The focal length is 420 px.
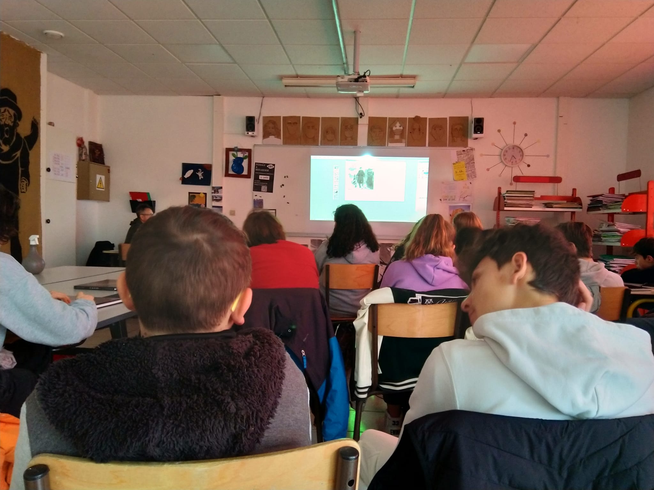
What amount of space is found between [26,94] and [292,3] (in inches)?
107

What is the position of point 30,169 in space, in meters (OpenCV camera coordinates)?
(-2.80, -0.71, 3.97)

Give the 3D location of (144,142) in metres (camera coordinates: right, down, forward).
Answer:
(-2.30, -1.29, 5.30)

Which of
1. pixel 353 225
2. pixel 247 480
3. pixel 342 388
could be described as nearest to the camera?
pixel 247 480

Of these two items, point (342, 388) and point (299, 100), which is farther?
point (299, 100)

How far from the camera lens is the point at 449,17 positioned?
10.2ft

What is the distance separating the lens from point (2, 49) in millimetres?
3627

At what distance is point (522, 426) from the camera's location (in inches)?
23.4

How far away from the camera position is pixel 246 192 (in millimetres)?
5246

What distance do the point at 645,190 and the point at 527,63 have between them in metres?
1.78

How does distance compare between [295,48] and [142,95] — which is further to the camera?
[142,95]

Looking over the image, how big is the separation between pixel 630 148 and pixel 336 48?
350cm

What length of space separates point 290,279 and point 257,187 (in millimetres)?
3395

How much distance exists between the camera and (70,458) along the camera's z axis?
0.56m

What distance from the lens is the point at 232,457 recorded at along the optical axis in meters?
0.57

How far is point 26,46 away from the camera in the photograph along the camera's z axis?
12.6 ft

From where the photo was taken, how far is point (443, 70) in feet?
13.6

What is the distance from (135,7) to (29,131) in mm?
1739

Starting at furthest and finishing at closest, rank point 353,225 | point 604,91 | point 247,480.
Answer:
point 604,91
point 353,225
point 247,480

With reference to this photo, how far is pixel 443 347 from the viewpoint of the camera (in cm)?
73

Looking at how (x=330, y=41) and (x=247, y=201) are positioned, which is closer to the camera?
(x=330, y=41)

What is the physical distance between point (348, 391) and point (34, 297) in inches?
47.1

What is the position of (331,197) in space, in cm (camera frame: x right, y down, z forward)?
(6, -59, 523)
